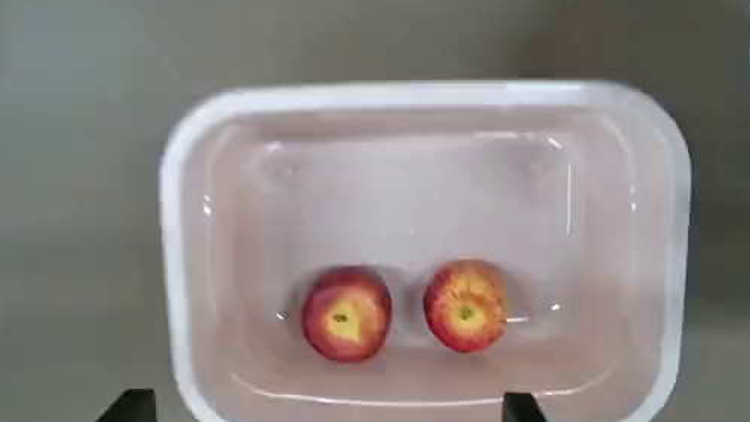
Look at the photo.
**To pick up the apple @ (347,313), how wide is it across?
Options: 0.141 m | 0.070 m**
0.070 m

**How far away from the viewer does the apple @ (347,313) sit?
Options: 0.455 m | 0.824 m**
0.455 m

